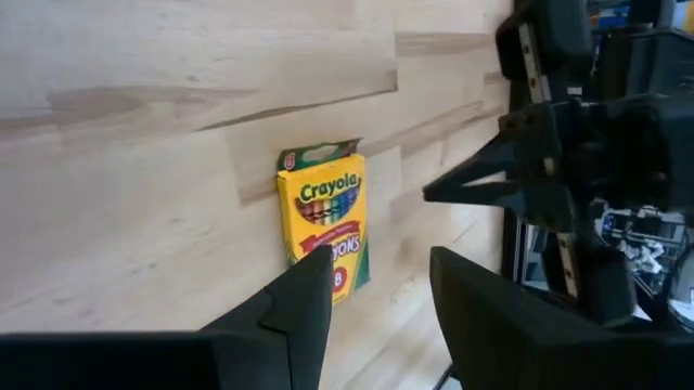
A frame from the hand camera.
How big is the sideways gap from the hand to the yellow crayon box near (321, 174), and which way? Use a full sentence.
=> Lining my fingers up with the yellow crayon box takes a sideways move of 0.03m to the left.
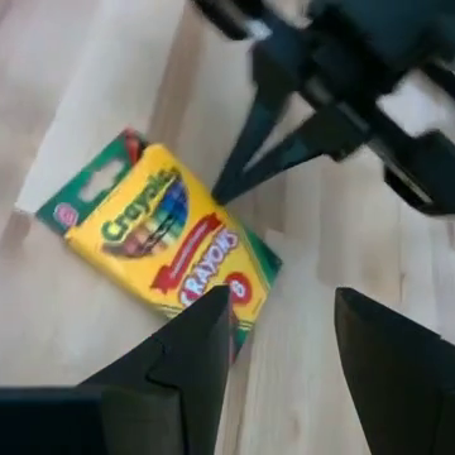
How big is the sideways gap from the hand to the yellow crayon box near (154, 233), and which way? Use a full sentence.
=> Lining my fingers up with the yellow crayon box takes a sideways move of 0.05m to the left.
